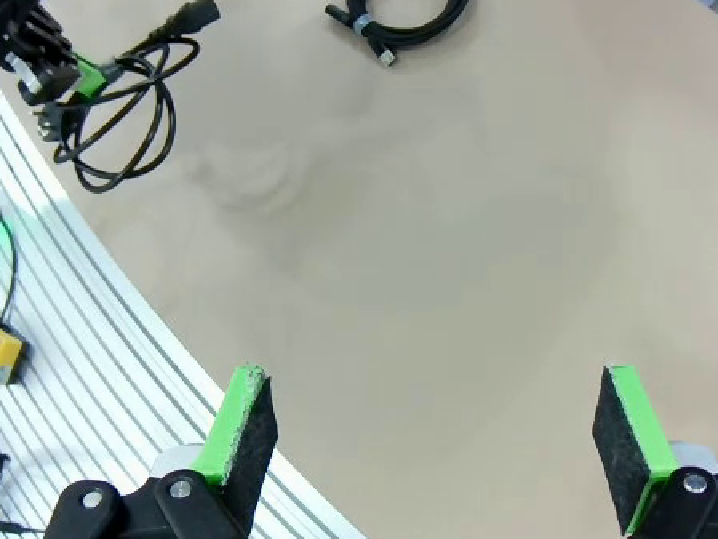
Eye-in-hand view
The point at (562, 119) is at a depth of 491mm.
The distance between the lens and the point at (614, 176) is 472mm.
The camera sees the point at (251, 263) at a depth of 527mm.
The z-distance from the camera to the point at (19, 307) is 758mm.
